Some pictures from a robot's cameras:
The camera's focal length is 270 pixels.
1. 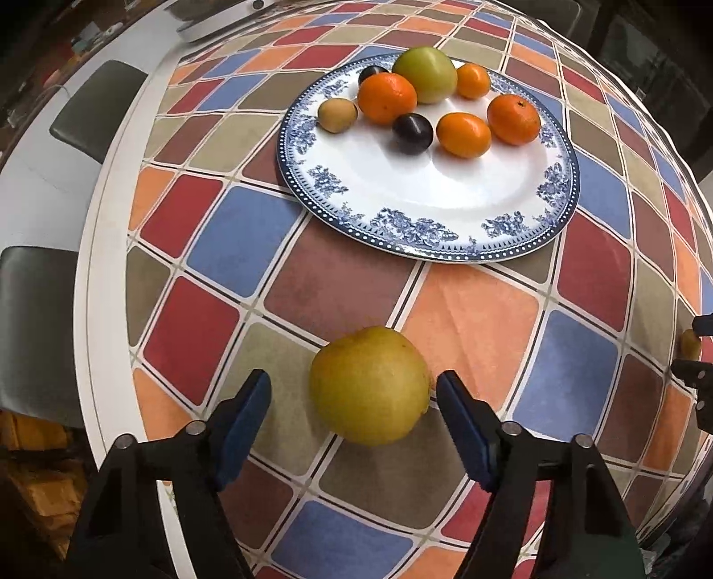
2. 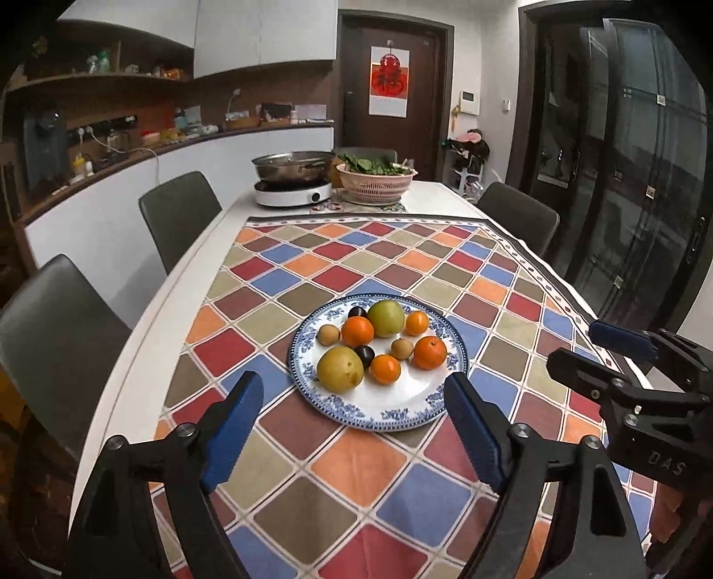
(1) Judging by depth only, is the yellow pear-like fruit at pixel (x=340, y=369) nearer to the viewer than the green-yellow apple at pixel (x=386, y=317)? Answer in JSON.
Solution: {"result": true}
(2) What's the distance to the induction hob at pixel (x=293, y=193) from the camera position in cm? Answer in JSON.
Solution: {"result_cm": 71.1}
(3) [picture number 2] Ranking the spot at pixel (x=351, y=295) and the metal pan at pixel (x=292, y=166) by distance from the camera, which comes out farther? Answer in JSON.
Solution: {"result": "metal pan at pixel (x=292, y=166)"}
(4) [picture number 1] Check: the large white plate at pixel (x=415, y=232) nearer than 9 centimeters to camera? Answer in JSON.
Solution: {"result": false}
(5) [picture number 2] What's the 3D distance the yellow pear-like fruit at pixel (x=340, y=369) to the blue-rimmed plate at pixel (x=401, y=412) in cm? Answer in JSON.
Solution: {"result_cm": 7.8}
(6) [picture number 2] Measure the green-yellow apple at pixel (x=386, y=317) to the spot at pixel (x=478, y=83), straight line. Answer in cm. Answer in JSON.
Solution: {"result_cm": 249.0}
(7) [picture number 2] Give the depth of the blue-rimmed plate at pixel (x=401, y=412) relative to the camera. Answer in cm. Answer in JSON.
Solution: {"result_cm": 26.1}
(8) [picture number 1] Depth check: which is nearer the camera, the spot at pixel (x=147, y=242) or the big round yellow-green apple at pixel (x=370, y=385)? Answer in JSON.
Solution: {"result": "big round yellow-green apple at pixel (x=370, y=385)"}
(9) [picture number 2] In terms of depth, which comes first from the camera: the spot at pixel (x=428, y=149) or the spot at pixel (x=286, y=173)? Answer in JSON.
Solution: {"result": "spot at pixel (x=286, y=173)"}
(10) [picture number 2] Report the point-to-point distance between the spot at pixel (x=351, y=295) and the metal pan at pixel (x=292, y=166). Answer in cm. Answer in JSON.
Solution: {"result_cm": 48.5}
